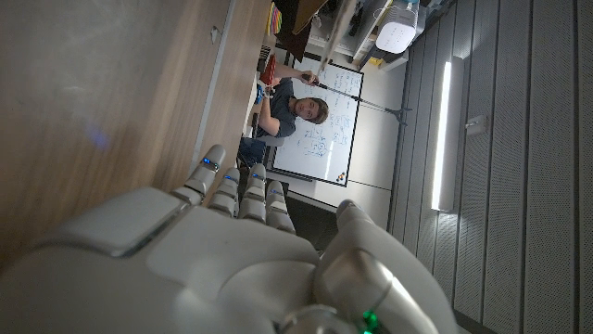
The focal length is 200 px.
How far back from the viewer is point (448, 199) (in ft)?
5.275

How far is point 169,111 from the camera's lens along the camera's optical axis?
0.170 meters

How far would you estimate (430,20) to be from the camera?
2.268 m

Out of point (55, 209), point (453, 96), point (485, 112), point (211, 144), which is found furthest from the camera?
point (453, 96)

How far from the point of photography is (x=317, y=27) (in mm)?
2270

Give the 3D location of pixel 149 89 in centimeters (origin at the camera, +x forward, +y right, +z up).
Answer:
(14.0, -9.8, 5.2)

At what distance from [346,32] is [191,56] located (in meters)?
2.609

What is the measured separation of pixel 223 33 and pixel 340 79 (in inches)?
85.35

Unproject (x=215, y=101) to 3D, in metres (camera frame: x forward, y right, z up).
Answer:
(0.276, -0.104, 0.087)

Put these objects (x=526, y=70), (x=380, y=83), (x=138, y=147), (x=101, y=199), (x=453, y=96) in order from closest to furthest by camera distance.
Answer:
(x=101, y=199)
(x=138, y=147)
(x=526, y=70)
(x=453, y=96)
(x=380, y=83)

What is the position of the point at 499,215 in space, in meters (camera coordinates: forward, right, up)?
(1.286, 1.298, -0.252)

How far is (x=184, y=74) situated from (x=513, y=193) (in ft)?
5.864

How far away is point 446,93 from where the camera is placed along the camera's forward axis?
67.78 inches

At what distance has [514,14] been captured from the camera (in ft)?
4.720

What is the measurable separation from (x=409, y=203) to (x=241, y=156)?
77.64 inches

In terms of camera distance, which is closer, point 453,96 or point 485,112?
point 485,112

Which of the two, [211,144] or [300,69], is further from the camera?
[300,69]

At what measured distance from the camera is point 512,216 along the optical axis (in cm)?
121.9

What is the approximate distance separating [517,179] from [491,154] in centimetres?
23.1

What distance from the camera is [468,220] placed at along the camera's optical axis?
1471 mm

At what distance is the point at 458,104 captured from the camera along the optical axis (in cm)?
169.9

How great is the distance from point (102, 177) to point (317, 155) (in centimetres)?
200.1

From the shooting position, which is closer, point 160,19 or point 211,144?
point 160,19
